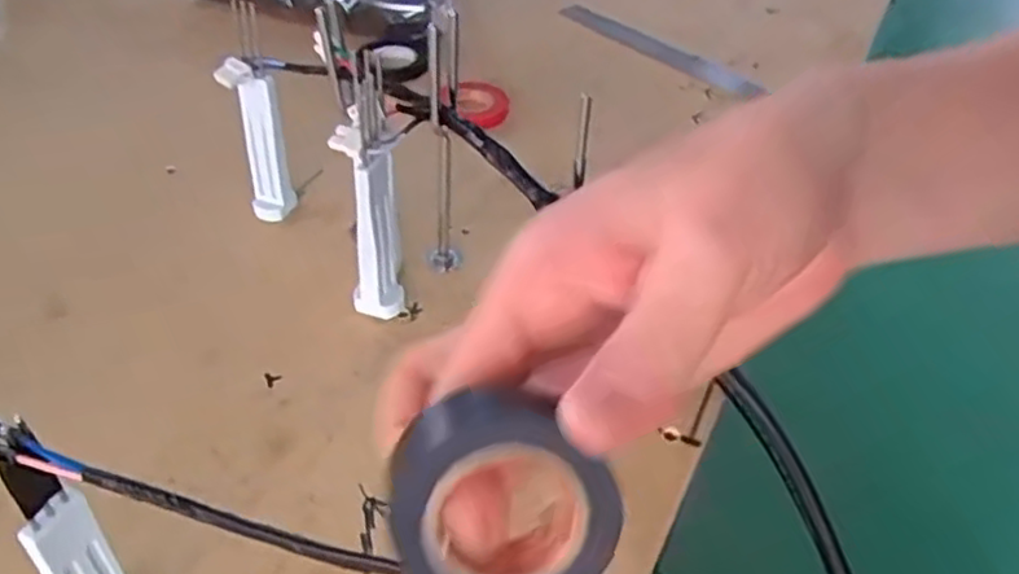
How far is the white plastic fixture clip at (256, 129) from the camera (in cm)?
53.4
